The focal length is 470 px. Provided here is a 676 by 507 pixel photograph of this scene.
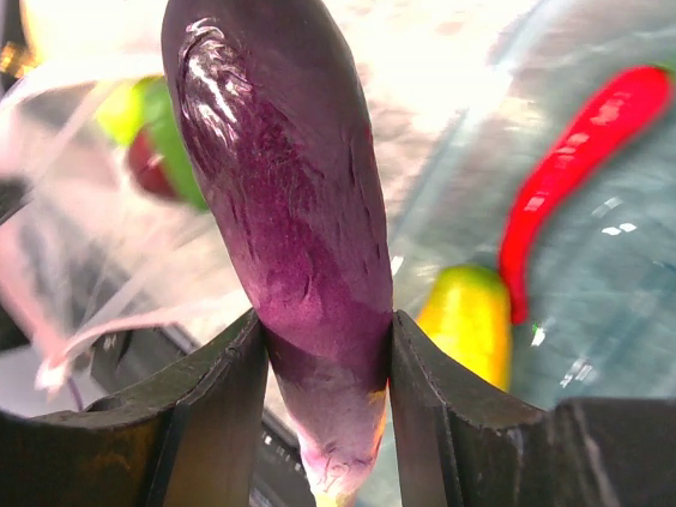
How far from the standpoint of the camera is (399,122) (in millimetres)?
343

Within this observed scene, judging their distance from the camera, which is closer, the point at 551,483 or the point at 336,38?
the point at 551,483

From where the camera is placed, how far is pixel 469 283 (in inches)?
11.11

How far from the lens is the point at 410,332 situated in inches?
4.62

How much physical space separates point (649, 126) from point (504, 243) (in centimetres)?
10.2

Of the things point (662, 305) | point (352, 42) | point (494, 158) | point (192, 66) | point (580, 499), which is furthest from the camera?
point (352, 42)

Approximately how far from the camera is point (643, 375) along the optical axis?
273mm

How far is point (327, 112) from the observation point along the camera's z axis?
10.0cm

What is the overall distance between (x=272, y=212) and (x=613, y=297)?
252 mm

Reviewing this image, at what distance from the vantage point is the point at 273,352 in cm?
13.0

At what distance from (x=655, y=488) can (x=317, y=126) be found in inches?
3.36

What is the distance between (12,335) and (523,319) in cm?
48.7

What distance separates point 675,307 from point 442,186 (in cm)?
15.7

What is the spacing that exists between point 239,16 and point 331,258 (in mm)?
54

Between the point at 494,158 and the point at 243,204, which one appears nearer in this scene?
the point at 243,204

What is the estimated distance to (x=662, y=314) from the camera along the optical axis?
26.5 cm

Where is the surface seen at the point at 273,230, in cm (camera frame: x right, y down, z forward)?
(-1.4, -0.5, 10.7)

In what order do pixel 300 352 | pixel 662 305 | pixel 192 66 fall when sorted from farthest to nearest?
pixel 662 305
pixel 300 352
pixel 192 66

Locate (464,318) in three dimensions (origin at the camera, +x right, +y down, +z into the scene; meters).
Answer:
(0.075, 0.038, 0.276)

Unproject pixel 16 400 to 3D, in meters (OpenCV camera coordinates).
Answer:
(-0.475, 0.218, 0.692)

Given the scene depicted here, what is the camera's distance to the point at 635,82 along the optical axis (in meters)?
0.24

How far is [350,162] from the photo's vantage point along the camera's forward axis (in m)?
0.11

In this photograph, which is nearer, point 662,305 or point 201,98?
point 201,98
